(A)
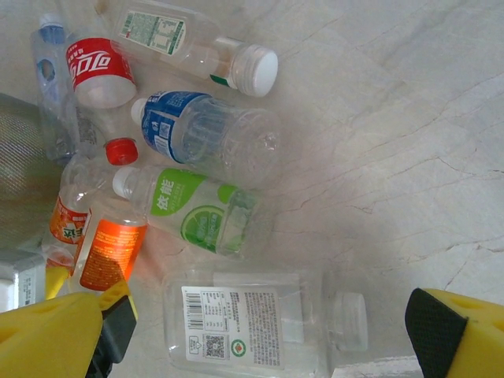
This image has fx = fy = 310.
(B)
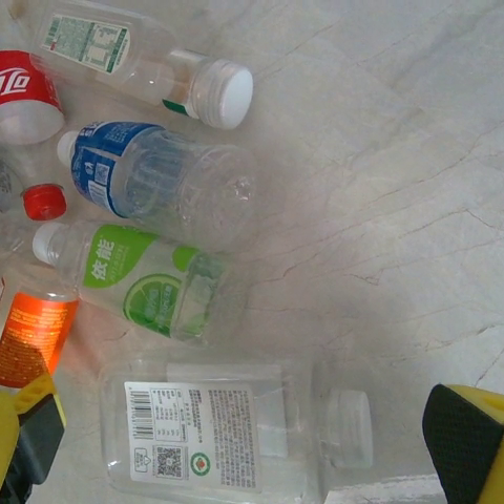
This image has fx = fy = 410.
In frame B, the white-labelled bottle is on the left.
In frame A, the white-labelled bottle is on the left.
